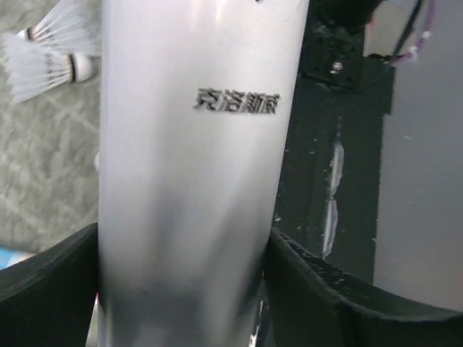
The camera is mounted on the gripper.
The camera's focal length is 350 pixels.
Advance the TCP 9 cm along its approach direction: would it remain short of the small white feathered shuttlecock located at [37, 68]?
Yes.
What side-to-side motion aligns the claw with the small white feathered shuttlecock located at [37, 68], in cm?
15 cm to the left.
